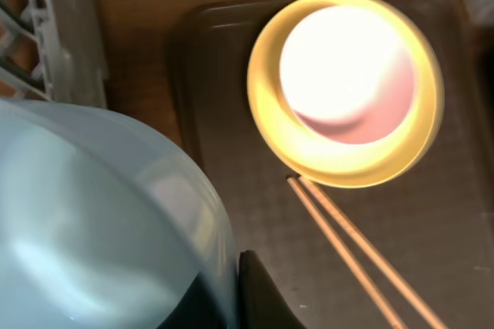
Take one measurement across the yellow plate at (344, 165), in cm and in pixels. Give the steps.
True size ≈ 18.3 cm
Edge pixels: (248, 89), (442, 89)
Size in pixels = 442 − 248 = 194 px
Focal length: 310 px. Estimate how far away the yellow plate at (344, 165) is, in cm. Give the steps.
Depth = focal length × true size / size in pixels = 310 × 18.3 / 194 = 29.2 cm
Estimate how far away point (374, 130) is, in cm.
29.8
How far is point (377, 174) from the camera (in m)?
0.28
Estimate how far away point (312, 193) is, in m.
0.29
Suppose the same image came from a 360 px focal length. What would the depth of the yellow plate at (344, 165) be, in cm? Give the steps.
Depth = focal length × true size / size in pixels = 360 × 18.3 / 194 = 34.0 cm
